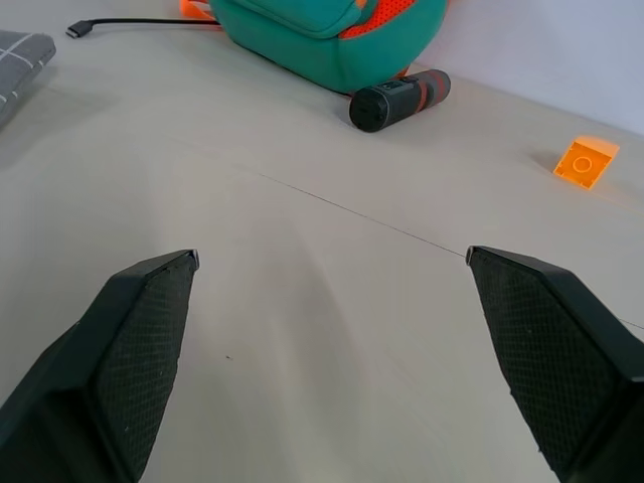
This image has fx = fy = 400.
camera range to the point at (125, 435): 64 millimeters
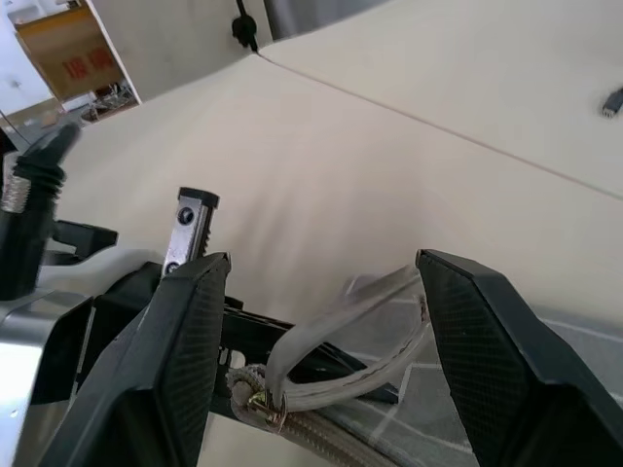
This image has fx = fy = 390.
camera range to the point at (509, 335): 62 millimeters
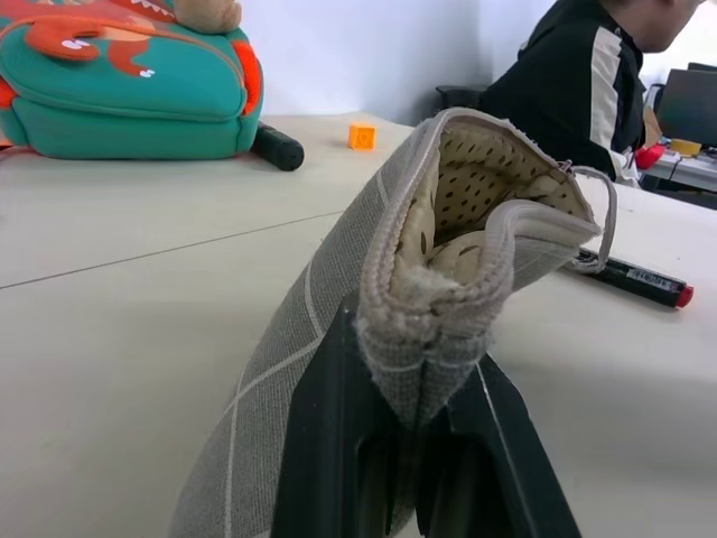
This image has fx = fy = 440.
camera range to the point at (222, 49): 472 millimeters
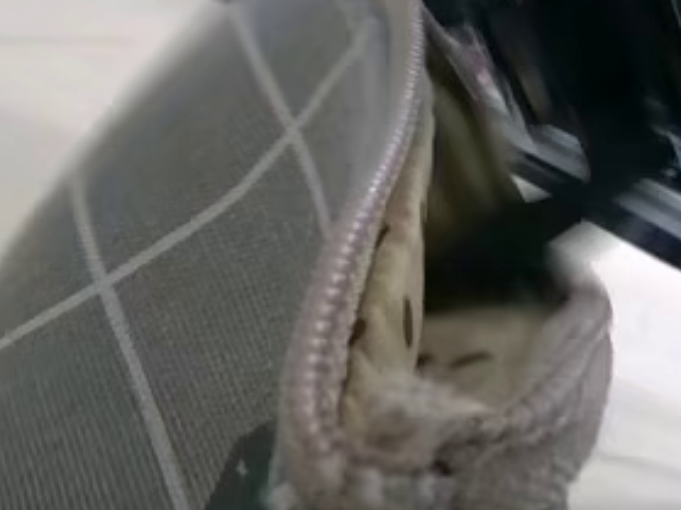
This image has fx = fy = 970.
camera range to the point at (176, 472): 104 millimeters
